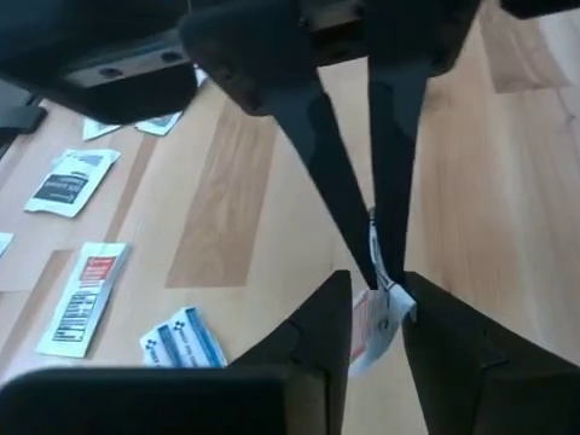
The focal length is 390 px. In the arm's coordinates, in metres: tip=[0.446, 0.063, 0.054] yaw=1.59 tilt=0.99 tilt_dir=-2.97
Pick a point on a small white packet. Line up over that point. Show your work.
Small white packet: pixel (68, 336)
Where the gripper would land: (400, 352)
Error right in the image ≈ -0.168 m
Error up in the image ≈ 0.018 m
Image right, in the arm's axes = (cos(yaw), sin(yaw)) = (cos(1.59), sin(1.59)) = (-0.019, 1.000)
Image up, in the arm's axes = (-sin(yaw), cos(yaw)) = (-1.000, -0.019)
Move = error right * image right + error up * image up = -0.168 * (-0.019, 1.000) + 0.018 * (-1.000, -0.019) = (-0.015, -0.168) m
Goal = tip + move = (0.446, 0.063) + (-0.015, -0.168) = (0.431, -0.105) m
Length of the move = sqrt((-0.015)^2 + (-0.168)^2) = 0.169 m
Lined up before moving (within 0.02 m)? 0.169 >= 0.02, so no
